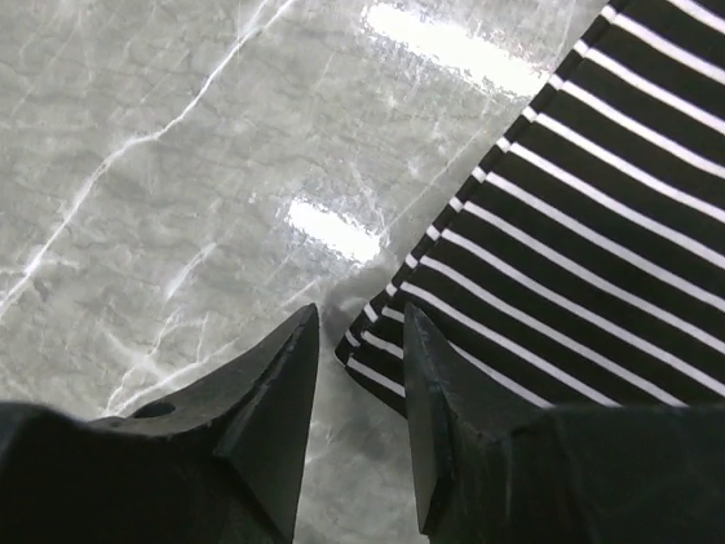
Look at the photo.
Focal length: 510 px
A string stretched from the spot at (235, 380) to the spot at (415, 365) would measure 4.0 centimeters.
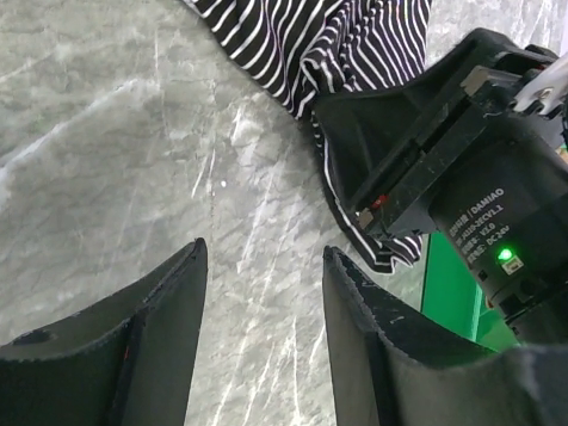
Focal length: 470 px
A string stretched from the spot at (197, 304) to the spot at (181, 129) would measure 14.2 centimeters.
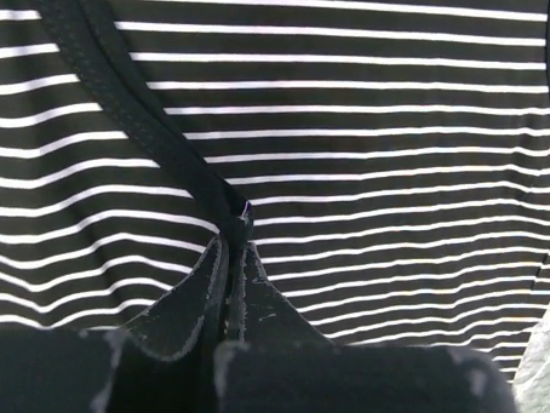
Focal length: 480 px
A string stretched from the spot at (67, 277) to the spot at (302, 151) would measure 10.5 centimeters.
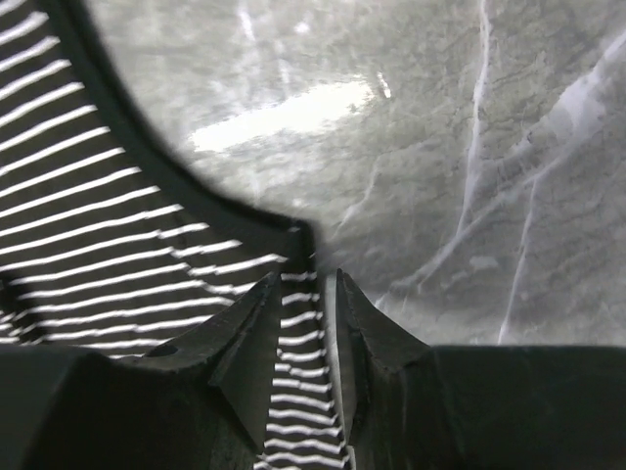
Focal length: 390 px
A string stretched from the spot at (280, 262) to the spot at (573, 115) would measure 11.1 centimeters.
